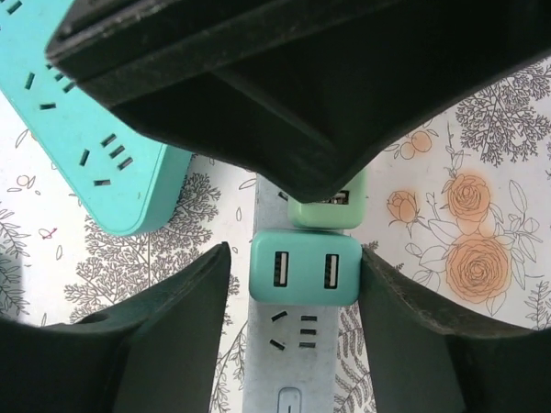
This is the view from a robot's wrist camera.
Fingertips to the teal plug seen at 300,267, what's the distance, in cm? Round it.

2

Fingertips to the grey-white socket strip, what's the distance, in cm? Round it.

6

